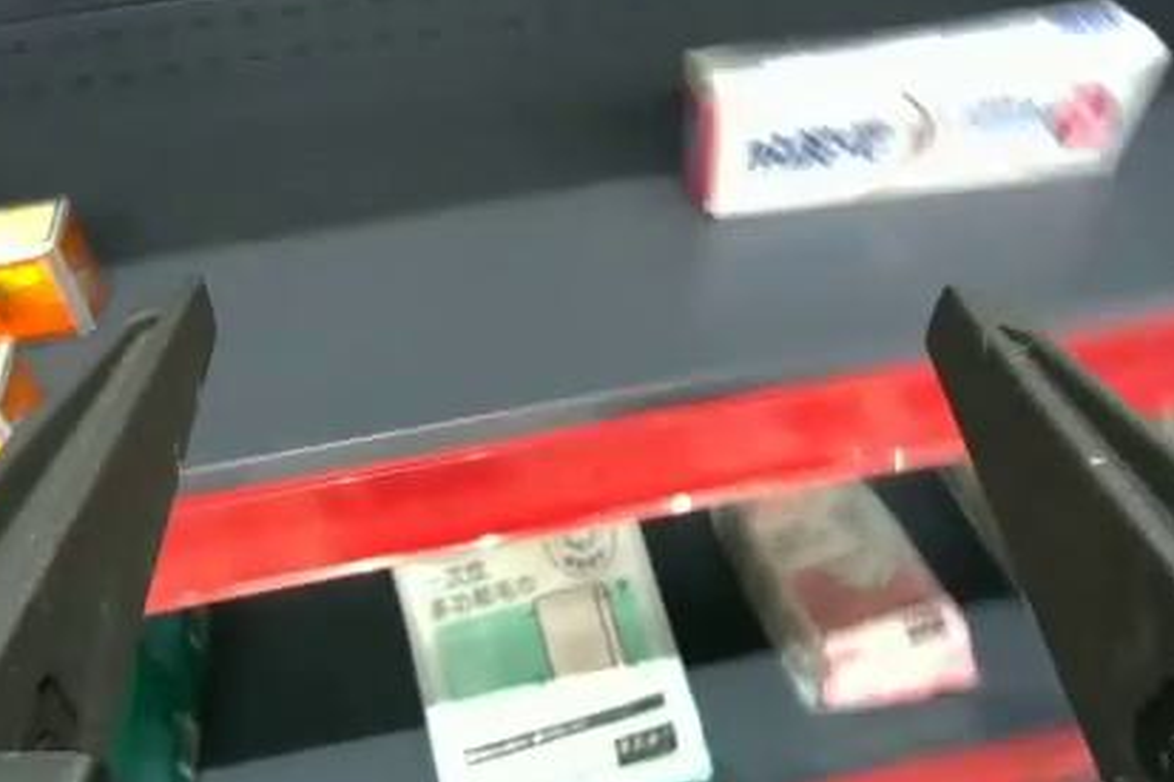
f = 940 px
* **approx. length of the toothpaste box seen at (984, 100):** 196 mm
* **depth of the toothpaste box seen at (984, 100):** 387 mm
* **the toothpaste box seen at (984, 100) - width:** 69 mm
